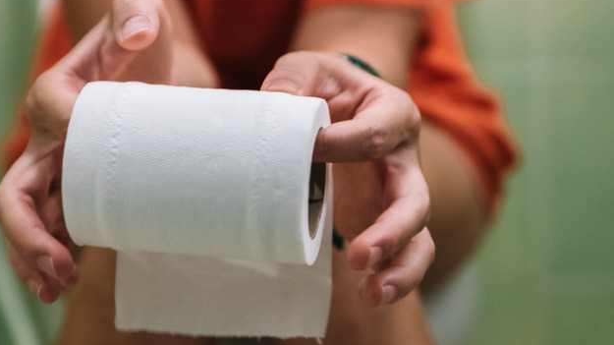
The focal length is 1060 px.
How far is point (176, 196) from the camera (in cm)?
40.6
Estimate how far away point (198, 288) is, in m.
0.49
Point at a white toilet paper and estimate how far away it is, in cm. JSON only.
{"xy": [203, 205], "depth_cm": 40.6}
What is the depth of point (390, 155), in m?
0.47
